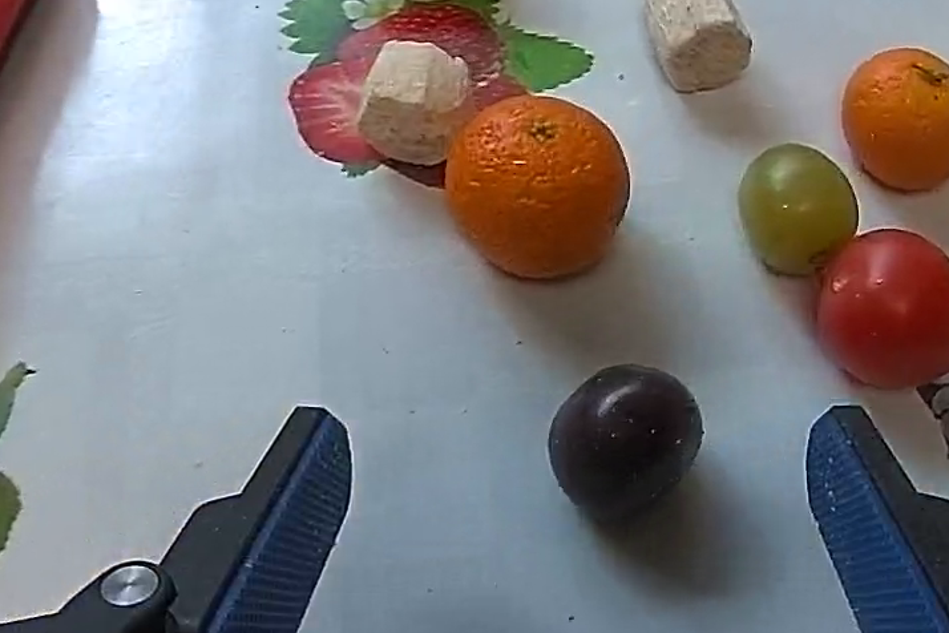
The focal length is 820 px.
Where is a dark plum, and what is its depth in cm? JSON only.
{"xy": [625, 440], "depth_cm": 12.9}
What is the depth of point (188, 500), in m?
0.133
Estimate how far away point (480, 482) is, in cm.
14.4
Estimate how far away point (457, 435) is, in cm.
14.8
